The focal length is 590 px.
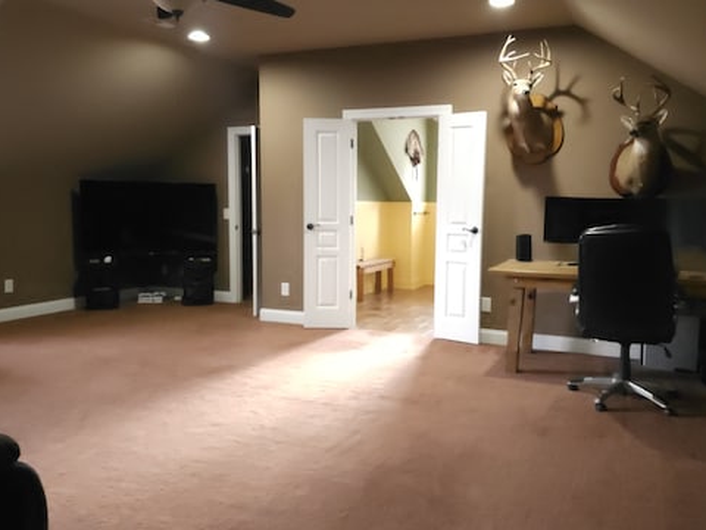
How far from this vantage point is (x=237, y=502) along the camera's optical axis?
231cm

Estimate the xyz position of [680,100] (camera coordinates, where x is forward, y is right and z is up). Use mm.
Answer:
(4208, 2433, 1221)

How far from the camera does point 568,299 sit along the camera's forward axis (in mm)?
4654

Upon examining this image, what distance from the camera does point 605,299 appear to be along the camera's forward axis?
3211 millimetres

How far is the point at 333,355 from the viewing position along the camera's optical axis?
4.59 m

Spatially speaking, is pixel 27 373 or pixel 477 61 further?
pixel 477 61

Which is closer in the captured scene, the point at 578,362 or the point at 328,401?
the point at 328,401

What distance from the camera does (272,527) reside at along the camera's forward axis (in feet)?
6.97

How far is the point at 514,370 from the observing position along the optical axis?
13.3 ft

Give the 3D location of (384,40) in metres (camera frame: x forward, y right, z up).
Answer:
(5.11, 0.28, 1.95)

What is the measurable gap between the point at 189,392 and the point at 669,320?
2.84m

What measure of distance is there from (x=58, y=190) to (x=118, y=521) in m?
5.18

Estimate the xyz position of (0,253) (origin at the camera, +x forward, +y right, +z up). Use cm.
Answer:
(597, -340, 11)

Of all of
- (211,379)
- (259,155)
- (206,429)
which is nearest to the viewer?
(206,429)

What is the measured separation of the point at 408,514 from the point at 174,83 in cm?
524

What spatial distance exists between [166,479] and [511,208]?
3407mm

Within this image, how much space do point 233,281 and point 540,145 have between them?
13.3 ft

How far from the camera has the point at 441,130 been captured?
4.99 meters

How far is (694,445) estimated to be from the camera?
9.11 ft

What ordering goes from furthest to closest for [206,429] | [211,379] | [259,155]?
[259,155] > [211,379] > [206,429]

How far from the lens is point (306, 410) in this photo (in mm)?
3352

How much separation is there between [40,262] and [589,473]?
5818 mm
